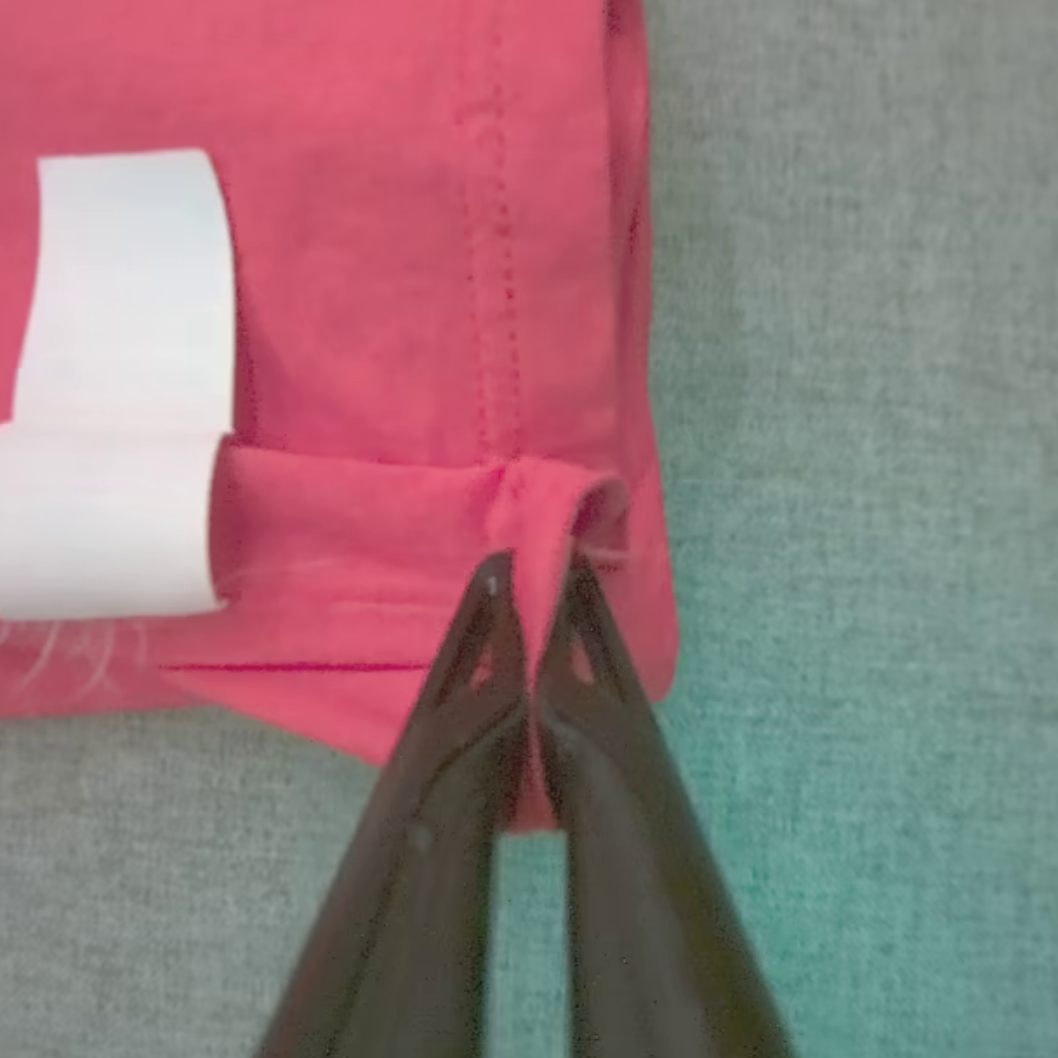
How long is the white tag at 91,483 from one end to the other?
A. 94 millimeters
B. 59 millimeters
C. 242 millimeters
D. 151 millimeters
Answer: B
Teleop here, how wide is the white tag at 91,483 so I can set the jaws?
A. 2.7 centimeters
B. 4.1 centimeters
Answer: A
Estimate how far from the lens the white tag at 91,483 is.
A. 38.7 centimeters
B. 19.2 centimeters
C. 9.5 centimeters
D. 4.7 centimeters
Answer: C
